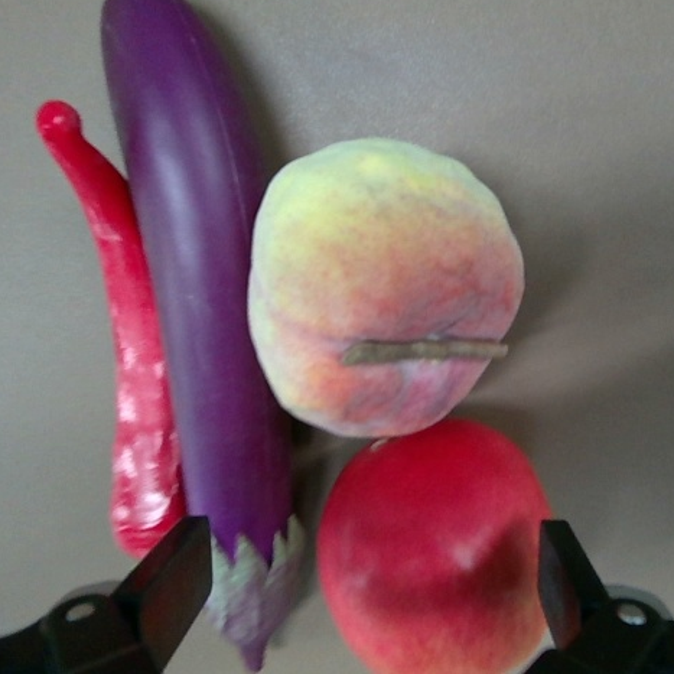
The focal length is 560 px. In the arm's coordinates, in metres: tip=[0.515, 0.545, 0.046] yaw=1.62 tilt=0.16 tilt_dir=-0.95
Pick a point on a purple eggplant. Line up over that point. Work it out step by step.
Purple eggplant: pixel (198, 299)
Where the gripper would land: (379, 533)
Offset right in the picture: about -0.054 m
Offset up in the picture: about 0.069 m
Picture right, in the arm's axes = (cos(yaw), sin(yaw)) = (cos(1.62), sin(1.62)) = (-0.049, 0.999)
Picture up, in the arm's axes = (-sin(yaw), cos(yaw)) = (-0.999, -0.049)
Move = offset right * picture right + offset up * picture up = -0.054 * (-0.049, 0.999) + 0.069 * (-0.999, -0.049) = (-0.066, -0.057) m
New position = tip + move = (0.515, 0.545) + (-0.066, -0.057) = (0.449, 0.488) m
Distance to move = sqrt((-0.066)^2 + (-0.057)^2) = 0.087 m
Lined up before the move (within 0.02 m)? 0.087 >= 0.02, so no
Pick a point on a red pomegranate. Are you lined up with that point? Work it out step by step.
Red pomegranate: pixel (435, 552)
Where the gripper would land: (379, 533)
Offset right in the picture: about 0.018 m
Offset up in the picture: about 0.006 m (as if seen from straight overhead; perspective puts the point's pixel below the landing spot)
Picture right, in the arm's axes = (cos(yaw), sin(yaw)) = (cos(1.62), sin(1.62)) = (-0.049, 0.999)
Picture up, in the arm's axes = (-sin(yaw), cos(yaw)) = (-0.999, -0.049)
Move = offset right * picture right + offset up * picture up = 0.018 * (-0.049, 0.999) + 0.006 * (-0.999, -0.049) = (-0.007, 0.018) m
New position = tip + move = (0.515, 0.545) + (-0.007, 0.018) = (0.508, 0.563) m
Distance to move = sqrt((-0.007)^2 + 0.018^2) = 0.019 m
Lined up (within 0.02 m)? 0.019 < 0.02, so yes
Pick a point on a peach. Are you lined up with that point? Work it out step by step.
Peach: pixel (384, 285)
Where the gripper would land: (379, 533)
Offset right in the picture: about 0.009 m
Offset up in the picture: about 0.077 m
Picture right, in the arm's axes = (cos(yaw), sin(yaw)) = (cos(1.62), sin(1.62)) = (-0.049, 0.999)
Picture up, in the arm's axes = (-sin(yaw), cos(yaw)) = (-0.999, -0.049)
Move = offset right * picture right + offset up * picture up = 0.009 * (-0.049, 0.999) + 0.077 * (-0.999, -0.049) = (-0.077, 0.005) m
New position = tip + move = (0.515, 0.545) + (-0.077, 0.005) = (0.438, 0.550) m
Distance to move = sqrt((-0.077)^2 + 0.005^2) = 0.077 m
Lined up (within 0.02 m)? 0.077 >= 0.02, so no
